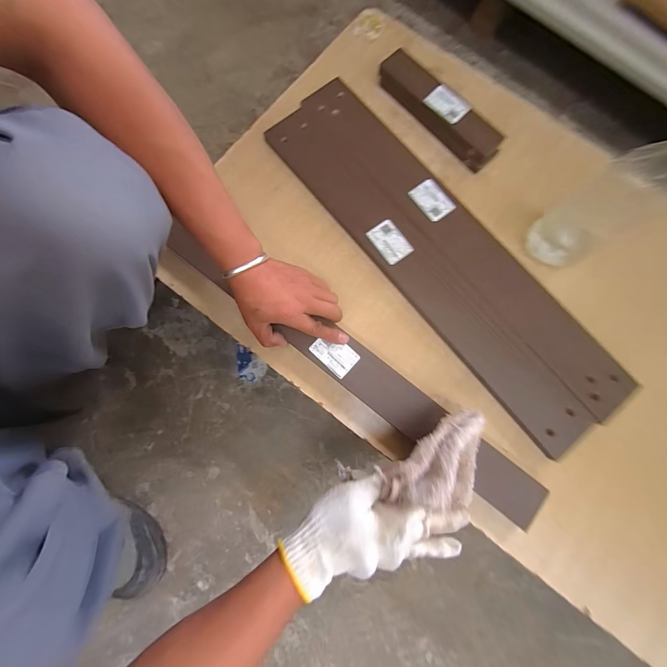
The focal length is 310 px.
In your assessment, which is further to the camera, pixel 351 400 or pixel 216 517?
pixel 216 517

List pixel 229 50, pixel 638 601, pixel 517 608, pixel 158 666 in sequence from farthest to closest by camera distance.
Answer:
pixel 229 50 → pixel 517 608 → pixel 638 601 → pixel 158 666

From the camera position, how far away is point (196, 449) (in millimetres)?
524

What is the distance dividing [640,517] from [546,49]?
2.746 ft

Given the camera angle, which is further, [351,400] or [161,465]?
[161,465]

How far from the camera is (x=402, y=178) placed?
463mm

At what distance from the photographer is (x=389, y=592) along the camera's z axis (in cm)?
48.8

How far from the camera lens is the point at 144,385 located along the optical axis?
539 millimetres

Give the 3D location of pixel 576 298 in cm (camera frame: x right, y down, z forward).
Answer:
(36.2, -5.3, 45.0)

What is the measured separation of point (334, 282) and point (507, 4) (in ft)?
2.104

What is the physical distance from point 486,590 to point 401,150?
0.696 metres

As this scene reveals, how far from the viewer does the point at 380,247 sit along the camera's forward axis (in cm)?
44.4

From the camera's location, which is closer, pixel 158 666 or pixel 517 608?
pixel 158 666

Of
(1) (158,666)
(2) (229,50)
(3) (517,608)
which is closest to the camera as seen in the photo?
(1) (158,666)

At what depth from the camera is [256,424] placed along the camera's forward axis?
531 mm

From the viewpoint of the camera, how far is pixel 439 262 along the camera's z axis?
43.7 cm

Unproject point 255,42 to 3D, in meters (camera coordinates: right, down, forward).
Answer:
(-0.165, -0.624, 0.659)

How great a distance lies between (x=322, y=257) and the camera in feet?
1.516

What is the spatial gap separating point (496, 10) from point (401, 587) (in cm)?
104.6

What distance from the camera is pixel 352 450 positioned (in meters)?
0.512

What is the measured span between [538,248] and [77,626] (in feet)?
2.010

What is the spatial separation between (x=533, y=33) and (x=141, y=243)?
2.685ft

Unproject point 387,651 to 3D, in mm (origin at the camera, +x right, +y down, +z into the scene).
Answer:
(83, 475, 471)
